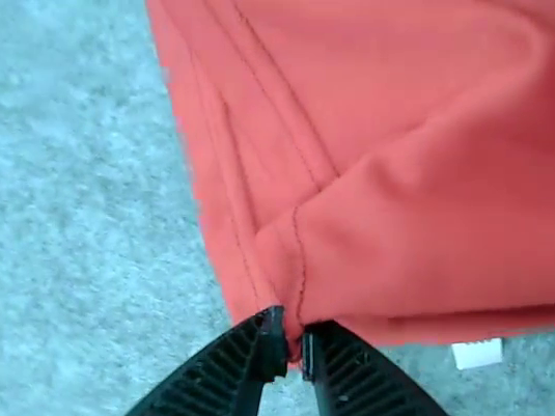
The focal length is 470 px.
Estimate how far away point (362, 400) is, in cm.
9.3
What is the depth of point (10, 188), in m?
0.16
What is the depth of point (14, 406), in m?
0.18
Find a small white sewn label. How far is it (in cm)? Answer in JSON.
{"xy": [481, 353], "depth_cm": 15.7}
